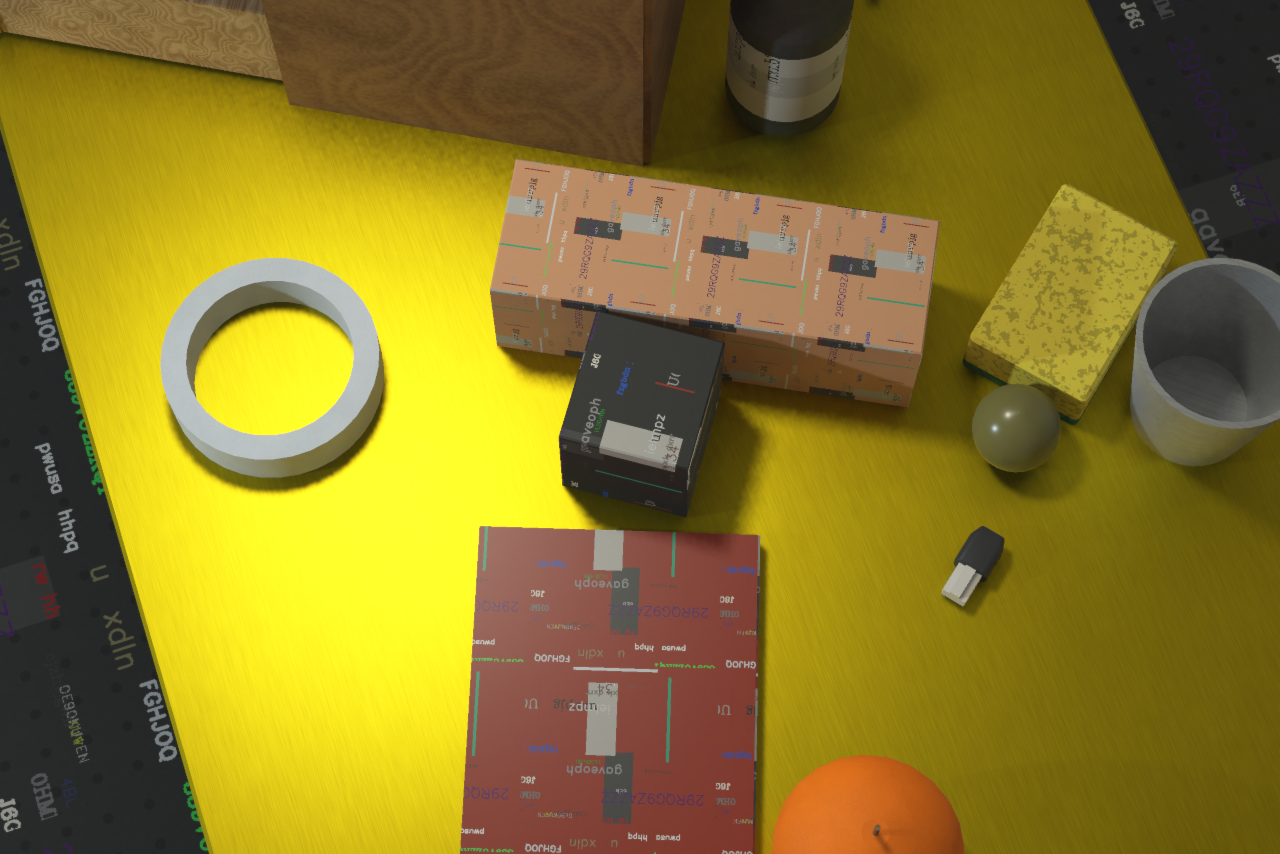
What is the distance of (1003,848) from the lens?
1.09 m

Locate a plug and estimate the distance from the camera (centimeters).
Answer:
(974,564), 112.2 centimeters

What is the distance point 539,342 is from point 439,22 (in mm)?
153

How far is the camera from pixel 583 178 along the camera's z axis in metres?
1.13

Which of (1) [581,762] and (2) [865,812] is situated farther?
(1) [581,762]

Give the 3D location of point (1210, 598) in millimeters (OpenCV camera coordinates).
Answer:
(255, 77, 1129)

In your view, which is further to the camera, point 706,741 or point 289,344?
point 289,344

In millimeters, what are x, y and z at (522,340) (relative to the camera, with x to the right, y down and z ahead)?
(-54, -40, 1161)

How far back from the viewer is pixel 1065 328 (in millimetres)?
1140

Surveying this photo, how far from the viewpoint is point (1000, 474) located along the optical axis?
3.773ft

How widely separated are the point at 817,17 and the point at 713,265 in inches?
4.75

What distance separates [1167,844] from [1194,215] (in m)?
1.11

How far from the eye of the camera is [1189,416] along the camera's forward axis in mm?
1075

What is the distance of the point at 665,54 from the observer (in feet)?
3.86

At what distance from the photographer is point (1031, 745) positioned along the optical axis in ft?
3.62

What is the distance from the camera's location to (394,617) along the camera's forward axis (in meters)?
1.12

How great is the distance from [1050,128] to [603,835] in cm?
40.6
